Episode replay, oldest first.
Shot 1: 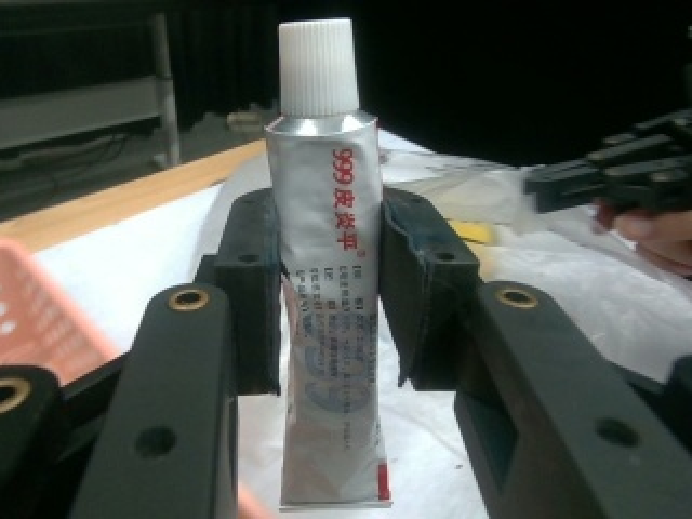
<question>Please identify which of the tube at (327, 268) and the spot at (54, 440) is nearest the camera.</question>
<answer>The spot at (54, 440)</answer>
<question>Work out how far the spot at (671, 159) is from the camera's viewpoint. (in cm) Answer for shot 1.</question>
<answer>28.3 centimeters</answer>
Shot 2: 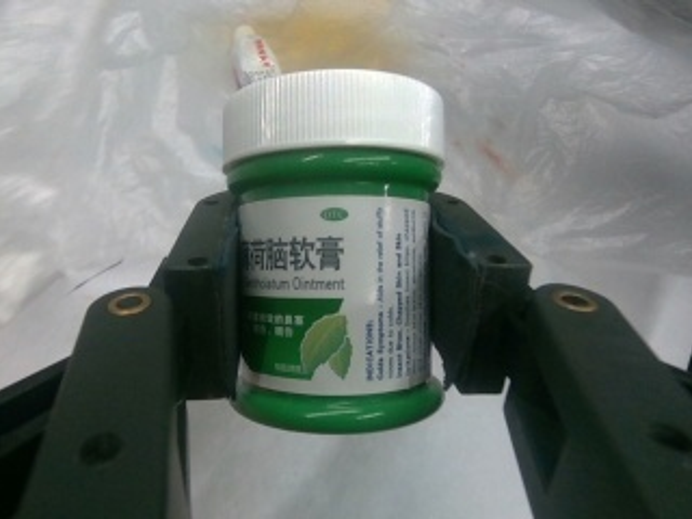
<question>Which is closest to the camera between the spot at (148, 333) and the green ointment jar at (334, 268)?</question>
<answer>The spot at (148, 333)</answer>
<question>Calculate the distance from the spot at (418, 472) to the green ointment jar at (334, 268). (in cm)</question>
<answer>10.6 centimeters</answer>
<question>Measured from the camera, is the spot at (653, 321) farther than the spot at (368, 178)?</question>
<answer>Yes</answer>
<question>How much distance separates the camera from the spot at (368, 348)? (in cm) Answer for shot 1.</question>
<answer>10.7 centimeters</answer>
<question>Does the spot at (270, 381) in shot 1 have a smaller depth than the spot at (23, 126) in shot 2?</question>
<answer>Yes</answer>
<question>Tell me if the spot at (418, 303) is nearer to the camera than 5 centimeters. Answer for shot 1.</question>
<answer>No</answer>
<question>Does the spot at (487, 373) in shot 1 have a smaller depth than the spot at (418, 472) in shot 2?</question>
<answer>Yes</answer>
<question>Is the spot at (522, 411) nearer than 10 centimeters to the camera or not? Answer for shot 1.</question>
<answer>Yes</answer>
